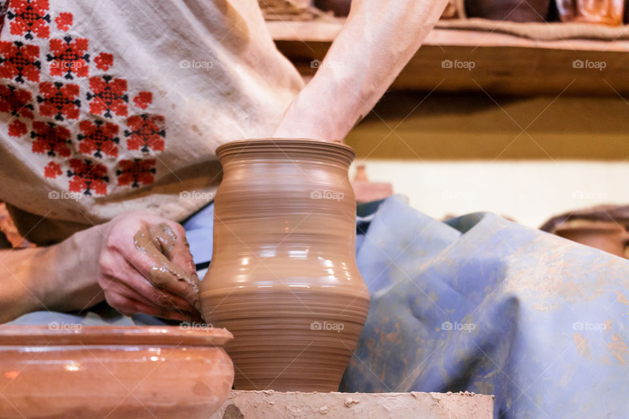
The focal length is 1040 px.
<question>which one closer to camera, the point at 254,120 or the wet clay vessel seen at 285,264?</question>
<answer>wet clay vessel seen at 285,264</answer>
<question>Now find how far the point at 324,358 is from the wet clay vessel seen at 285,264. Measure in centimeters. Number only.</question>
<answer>10.1</answer>
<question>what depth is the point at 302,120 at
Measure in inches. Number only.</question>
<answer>46.1</answer>
